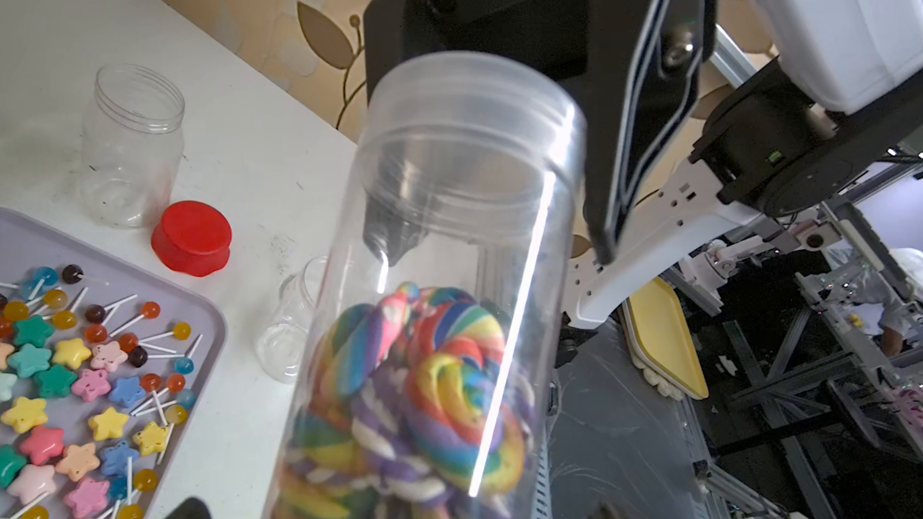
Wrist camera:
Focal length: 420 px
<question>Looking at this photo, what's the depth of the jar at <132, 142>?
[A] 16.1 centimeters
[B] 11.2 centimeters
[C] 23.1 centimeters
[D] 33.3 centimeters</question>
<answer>D</answer>
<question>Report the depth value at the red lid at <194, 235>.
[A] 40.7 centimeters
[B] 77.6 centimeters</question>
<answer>A</answer>
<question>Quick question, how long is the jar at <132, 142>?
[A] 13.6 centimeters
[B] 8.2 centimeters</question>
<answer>A</answer>
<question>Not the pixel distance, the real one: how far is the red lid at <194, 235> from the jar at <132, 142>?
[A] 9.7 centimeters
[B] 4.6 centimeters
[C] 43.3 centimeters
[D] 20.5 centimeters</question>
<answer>A</answer>
